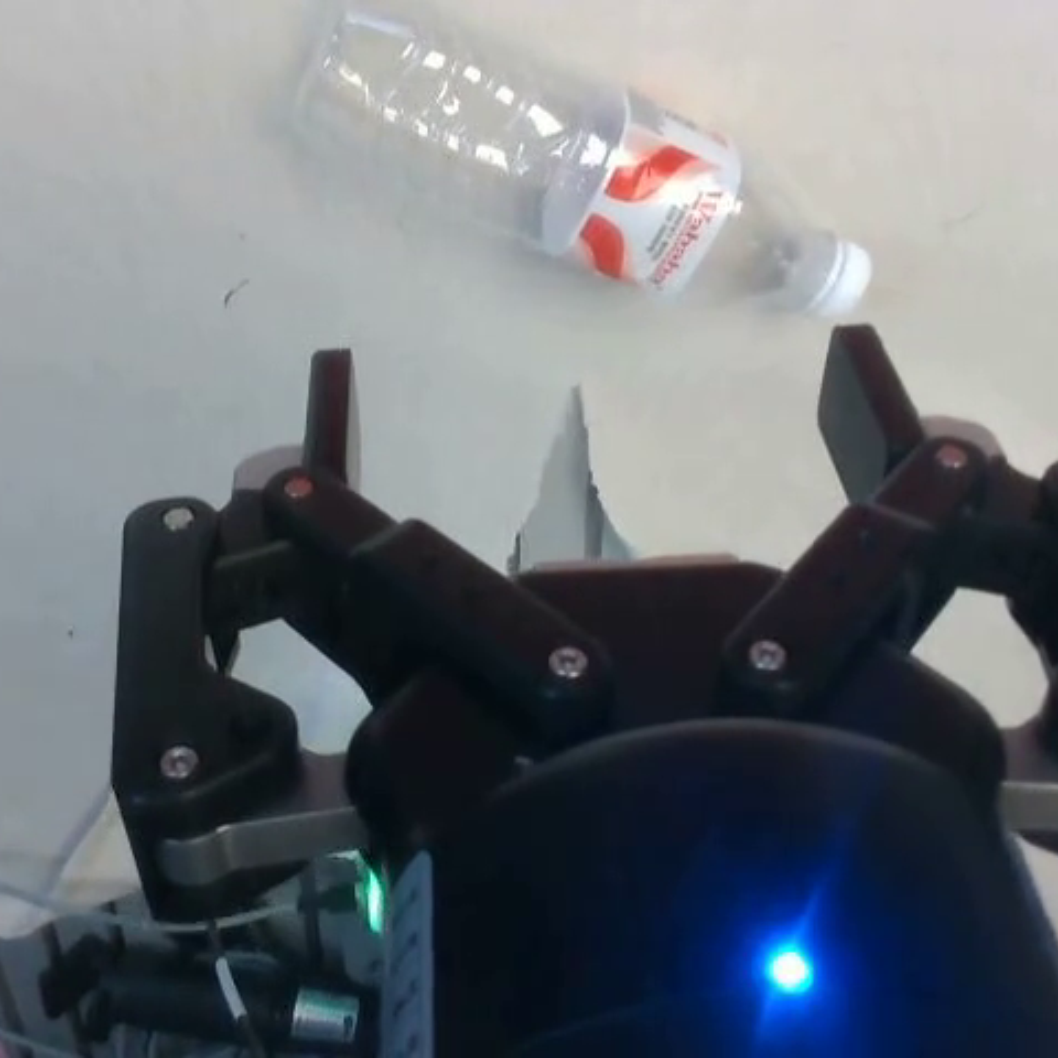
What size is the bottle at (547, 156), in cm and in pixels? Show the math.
True span ~ 22.8 cm
Endpoints: (310, 63), (866, 281)
Span in the image = sqrt((866 - 310)**2 + (281 - 63)**2) = 597 px
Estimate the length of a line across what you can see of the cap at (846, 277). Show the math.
True span ~ 2.8 cm
Endpoints: (829, 316), (860, 247)
Span in the image = sqrt((860 - 829)**2 + (316 - 247)**2) = 76 px
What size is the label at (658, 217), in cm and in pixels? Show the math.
True span ~ 6.0 cm
Endpoints: (636, 283), (692, 123)
Span in the image = sqrt((692 - 636)**2 + (283 - 123)**2) = 170 px
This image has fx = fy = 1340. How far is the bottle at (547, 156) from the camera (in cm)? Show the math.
Distance from the camera = focal length * true span / span in the image = 1340 * 22.8 / 597 = 51.2 cm
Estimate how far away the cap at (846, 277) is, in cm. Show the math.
Distance from the camera = focal length * true span / span in the image = 1340 * 2.8 / 76 = 49.4 cm
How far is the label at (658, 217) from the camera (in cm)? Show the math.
Distance from the camera = focal length * true span / span in the image = 1340 * 6.0 / 170 = 47.3 cm
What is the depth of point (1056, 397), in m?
0.599
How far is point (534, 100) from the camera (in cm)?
47.5
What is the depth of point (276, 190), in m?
0.543
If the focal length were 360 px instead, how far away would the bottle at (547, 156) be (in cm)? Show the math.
Distance from the camera = focal length * true span / span in the image = 360 * 22.8 / 597 = 13.7 cm
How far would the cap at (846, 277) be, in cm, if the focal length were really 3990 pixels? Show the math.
Distance from the camera = focal length * true span / span in the image = 3990 * 2.8 / 76 = 147.0 cm
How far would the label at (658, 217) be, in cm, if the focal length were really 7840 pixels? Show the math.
Distance from the camera = focal length * true span / span in the image = 7840 * 6.0 / 170 = 276.7 cm
